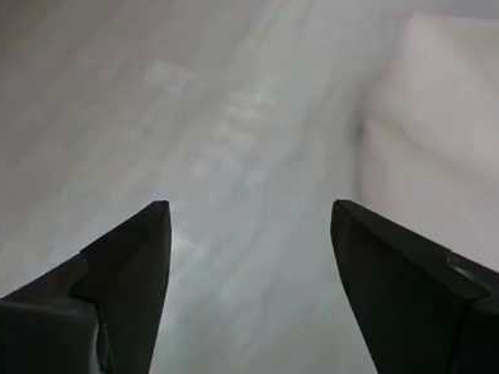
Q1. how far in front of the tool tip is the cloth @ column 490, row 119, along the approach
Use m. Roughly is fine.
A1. about 0.12 m

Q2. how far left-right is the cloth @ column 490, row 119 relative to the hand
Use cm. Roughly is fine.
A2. right by 14 cm

